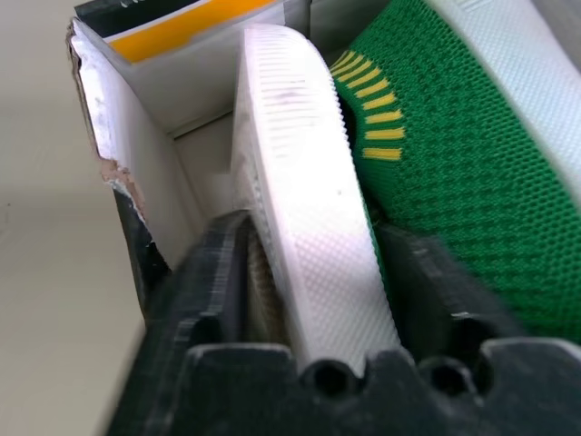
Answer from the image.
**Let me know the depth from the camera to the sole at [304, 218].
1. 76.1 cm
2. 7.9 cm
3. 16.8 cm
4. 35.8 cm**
2

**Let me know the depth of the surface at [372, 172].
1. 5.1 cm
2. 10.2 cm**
2

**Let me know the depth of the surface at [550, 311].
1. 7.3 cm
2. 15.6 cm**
1

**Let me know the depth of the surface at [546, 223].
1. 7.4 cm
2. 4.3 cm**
1

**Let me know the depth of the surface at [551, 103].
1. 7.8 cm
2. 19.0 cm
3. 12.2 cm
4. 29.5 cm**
1

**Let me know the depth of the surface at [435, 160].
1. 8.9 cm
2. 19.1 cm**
1

